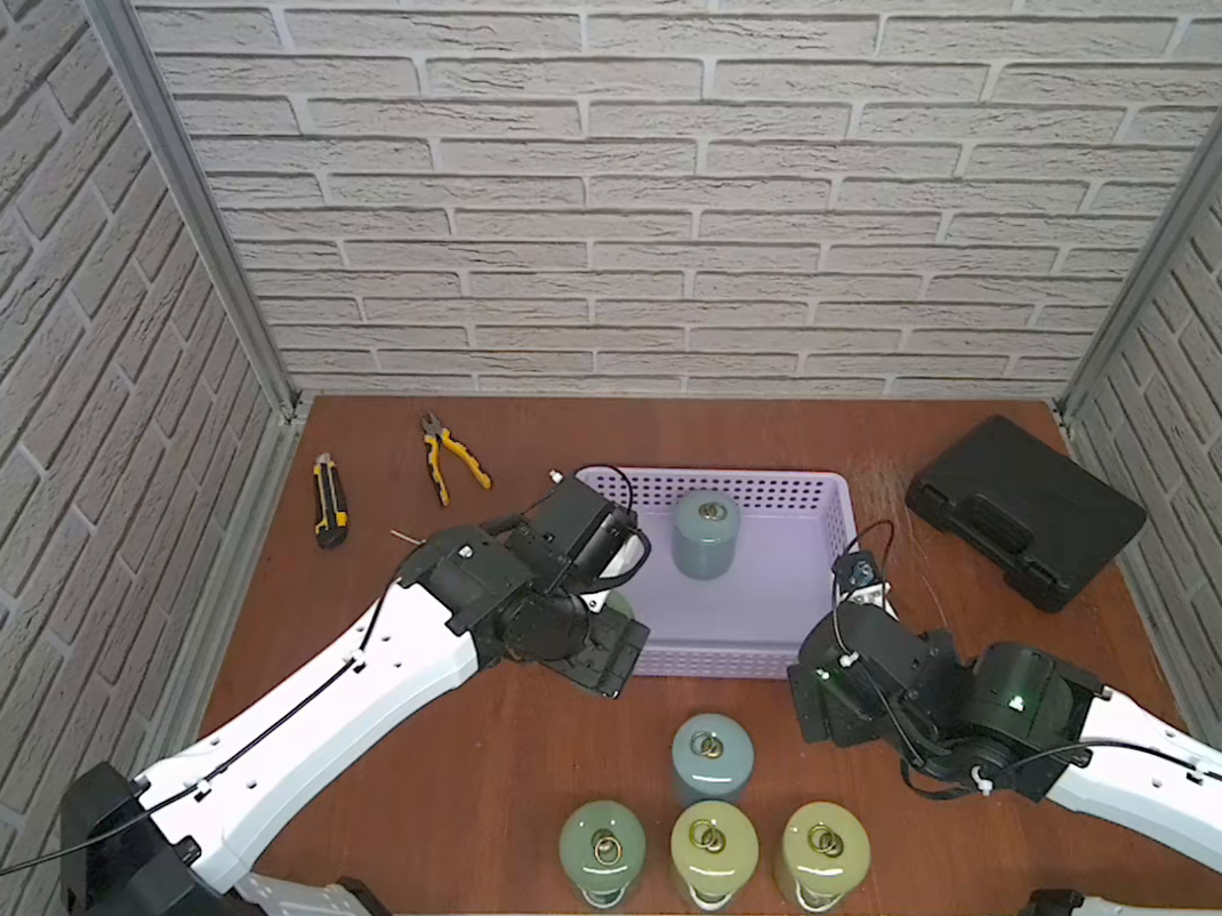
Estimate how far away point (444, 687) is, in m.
0.49
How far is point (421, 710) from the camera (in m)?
0.50
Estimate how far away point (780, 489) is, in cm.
105.5
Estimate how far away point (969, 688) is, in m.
0.52
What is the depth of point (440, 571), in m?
0.52
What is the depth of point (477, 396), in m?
1.25
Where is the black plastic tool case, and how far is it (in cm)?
(1039, 523), 102.3 cm
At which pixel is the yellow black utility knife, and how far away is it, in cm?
(330, 503), 108.9 cm
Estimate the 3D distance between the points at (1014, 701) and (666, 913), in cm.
46.2
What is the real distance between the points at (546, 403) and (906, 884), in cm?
77.4
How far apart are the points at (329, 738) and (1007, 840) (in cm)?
71.7
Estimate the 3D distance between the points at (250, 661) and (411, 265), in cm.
53.4
